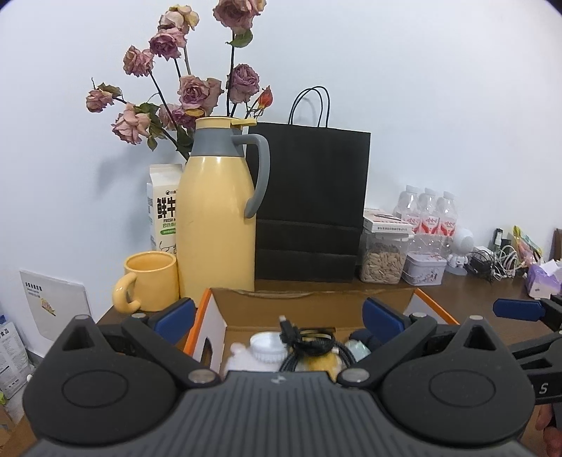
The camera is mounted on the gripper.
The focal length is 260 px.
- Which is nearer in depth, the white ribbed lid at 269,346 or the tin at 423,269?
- the white ribbed lid
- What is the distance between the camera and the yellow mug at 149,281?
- 37.5 centimetres
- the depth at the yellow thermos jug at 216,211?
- 38.1 centimetres
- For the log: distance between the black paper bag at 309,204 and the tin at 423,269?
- 31.1 centimetres
